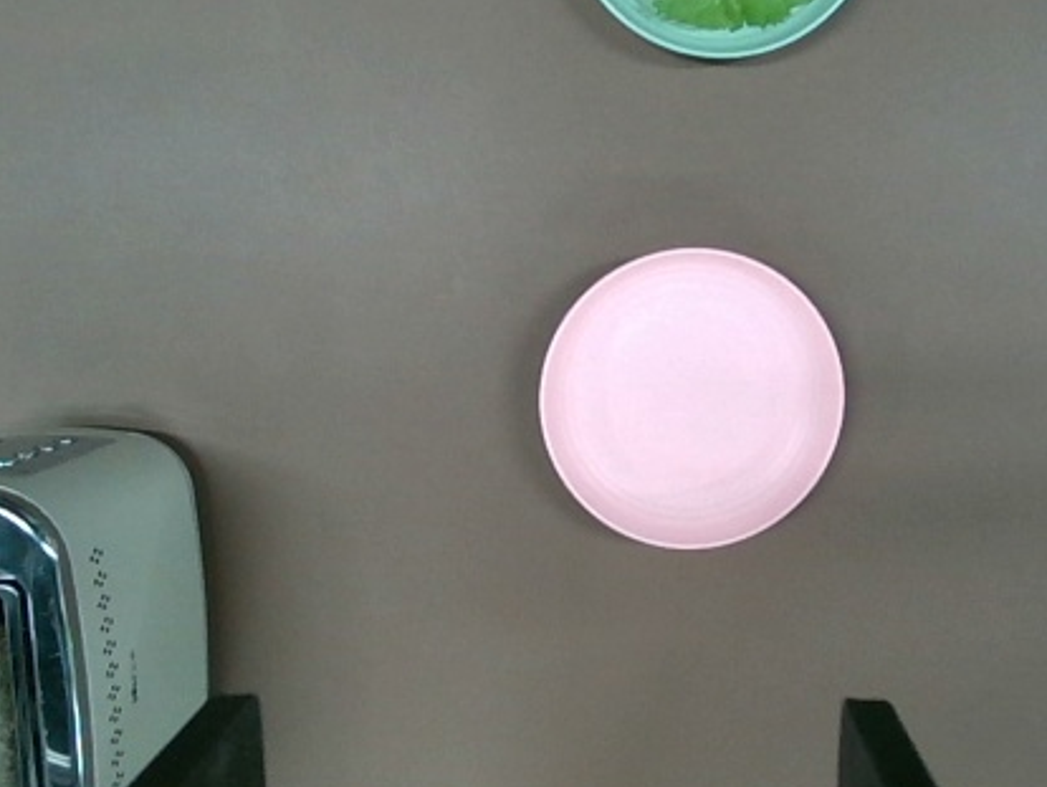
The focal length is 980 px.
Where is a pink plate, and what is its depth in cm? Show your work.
Pixel: (691, 403)
Edges: (584, 506), (798, 291)
Apparent span = sqrt((798 - 584)**2 + (506 - 291)**2) = 303 px
Real span ~ 20.1 cm
Depth = focal length * real span / apparent span = 980 * 20.1 / 303 = 65.0 cm
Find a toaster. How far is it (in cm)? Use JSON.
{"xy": [56, 540], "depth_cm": 50.3}
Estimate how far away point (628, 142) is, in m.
0.642
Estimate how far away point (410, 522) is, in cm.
67.6
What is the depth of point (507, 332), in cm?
65.9
